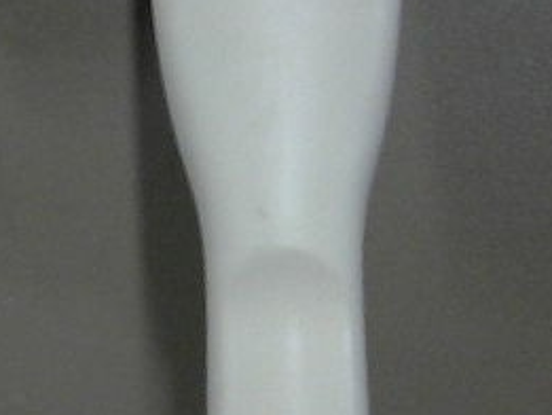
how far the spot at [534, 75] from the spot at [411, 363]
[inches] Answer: 2.9
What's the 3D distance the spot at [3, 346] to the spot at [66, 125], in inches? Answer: 2.4
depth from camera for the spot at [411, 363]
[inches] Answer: 9.6
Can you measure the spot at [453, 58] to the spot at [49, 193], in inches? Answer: 4.2
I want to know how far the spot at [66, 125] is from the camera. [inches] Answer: 9.7
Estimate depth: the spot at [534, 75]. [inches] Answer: 9.1
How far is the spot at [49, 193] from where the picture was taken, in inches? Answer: 9.8
